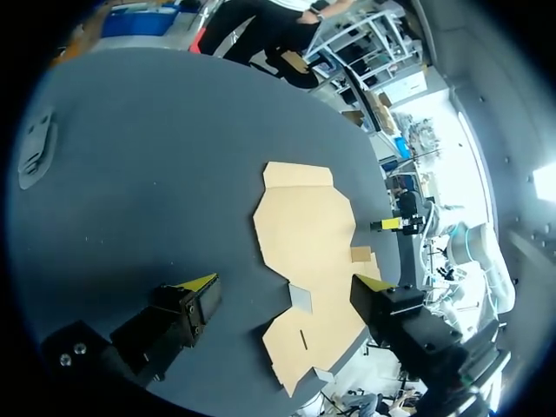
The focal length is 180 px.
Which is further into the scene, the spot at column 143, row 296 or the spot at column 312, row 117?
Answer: spot at column 312, row 117
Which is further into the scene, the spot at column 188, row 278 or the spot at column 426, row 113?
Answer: spot at column 426, row 113
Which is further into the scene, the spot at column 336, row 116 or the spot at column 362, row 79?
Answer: spot at column 362, row 79
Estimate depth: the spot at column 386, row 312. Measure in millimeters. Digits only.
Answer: 64
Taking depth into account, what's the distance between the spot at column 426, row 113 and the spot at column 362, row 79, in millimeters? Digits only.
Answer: 2204
